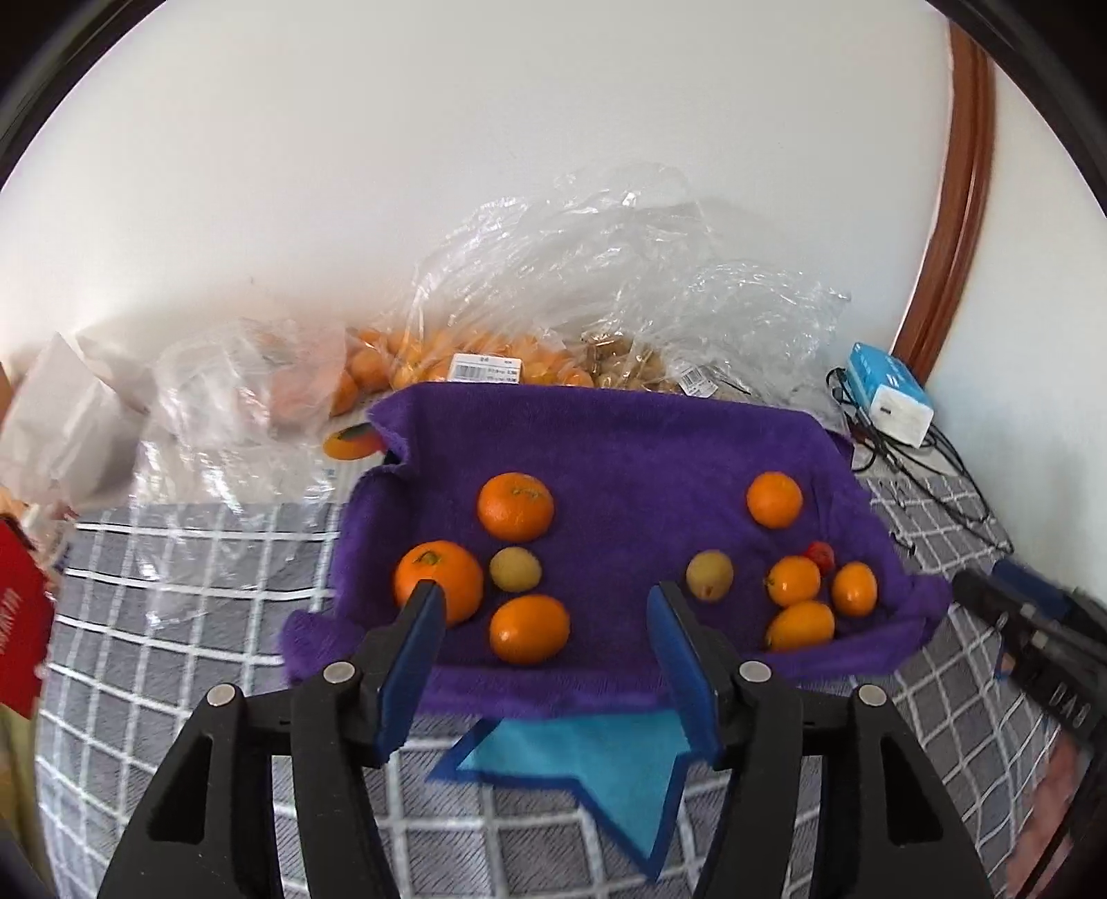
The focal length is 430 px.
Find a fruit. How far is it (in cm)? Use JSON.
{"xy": [443, 563], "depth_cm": 18.9}
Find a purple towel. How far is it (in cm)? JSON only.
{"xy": [647, 478], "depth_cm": 28.6}
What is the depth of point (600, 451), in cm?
30.1
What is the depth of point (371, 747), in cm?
5.6
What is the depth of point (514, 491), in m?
0.228
